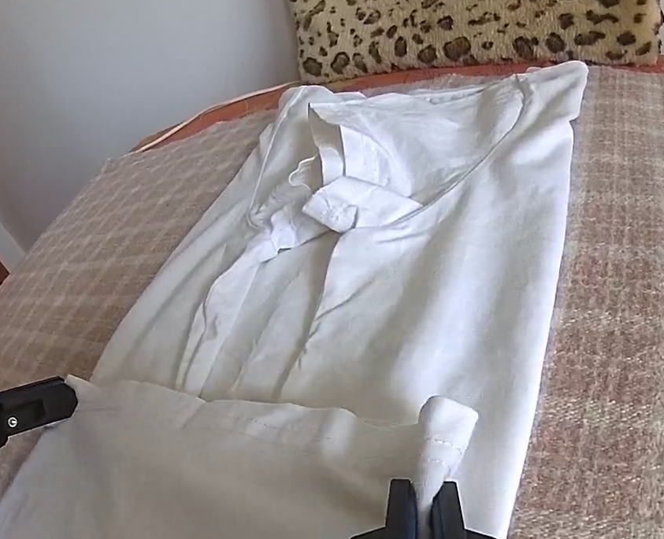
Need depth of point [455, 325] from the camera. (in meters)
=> 0.168m.
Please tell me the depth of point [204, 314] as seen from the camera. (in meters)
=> 0.228m.
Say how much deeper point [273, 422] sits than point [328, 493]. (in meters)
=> 0.026m.
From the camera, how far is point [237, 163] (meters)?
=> 0.403m.
